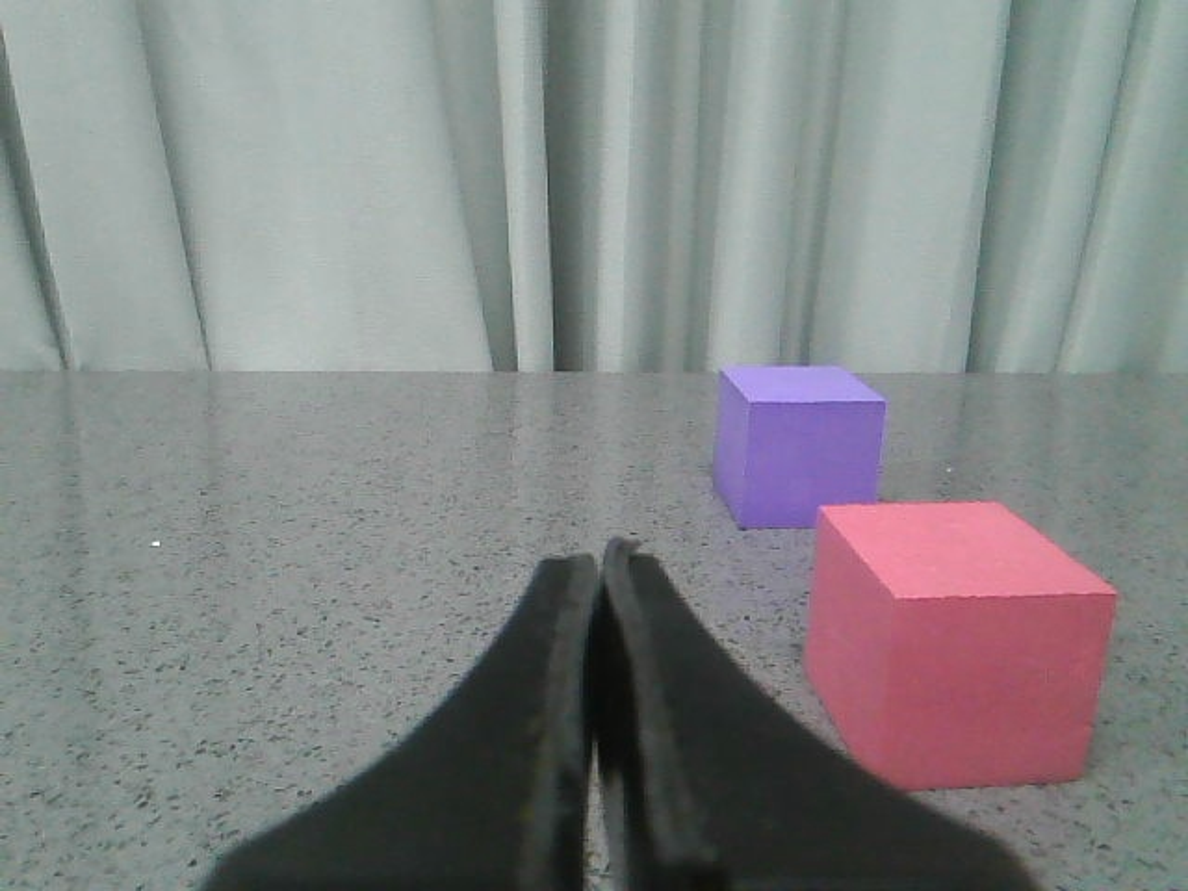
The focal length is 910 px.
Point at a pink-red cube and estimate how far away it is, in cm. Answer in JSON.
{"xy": [955, 654], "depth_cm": 23.7}
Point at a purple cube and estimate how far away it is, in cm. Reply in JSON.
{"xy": [799, 444], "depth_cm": 39.8}
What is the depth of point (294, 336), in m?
0.648
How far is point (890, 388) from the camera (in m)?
0.641
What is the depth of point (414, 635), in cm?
31.9
